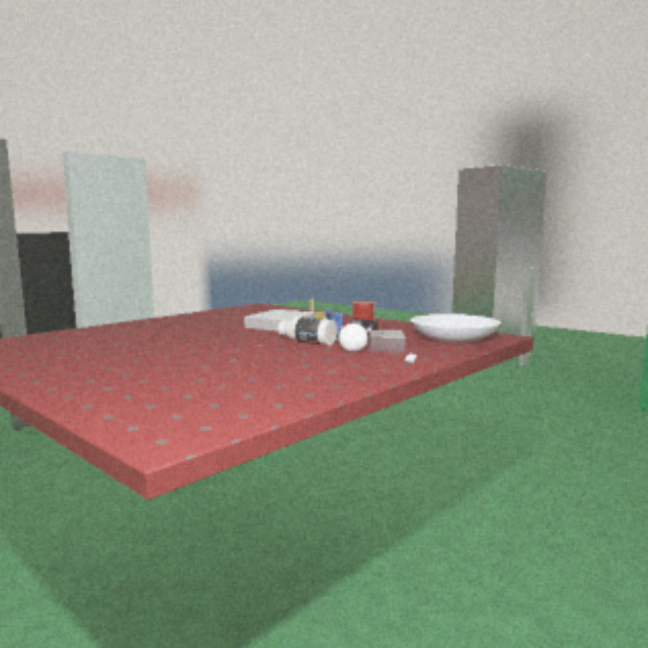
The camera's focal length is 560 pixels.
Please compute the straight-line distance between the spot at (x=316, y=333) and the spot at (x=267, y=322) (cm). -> 22 centimeters
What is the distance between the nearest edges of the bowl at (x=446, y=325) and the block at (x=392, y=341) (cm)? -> 4 centimeters
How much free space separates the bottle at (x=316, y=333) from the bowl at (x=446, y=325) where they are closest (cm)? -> 15 centimeters
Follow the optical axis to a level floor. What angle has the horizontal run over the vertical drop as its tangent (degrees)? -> 80 deg
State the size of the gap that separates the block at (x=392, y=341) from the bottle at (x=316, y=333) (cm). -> 6 centimeters
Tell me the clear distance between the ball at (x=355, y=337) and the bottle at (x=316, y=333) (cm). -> 4 centimeters
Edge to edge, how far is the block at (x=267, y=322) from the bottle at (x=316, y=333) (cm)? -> 8 centimeters
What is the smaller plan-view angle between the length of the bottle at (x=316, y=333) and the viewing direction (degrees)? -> 60 deg
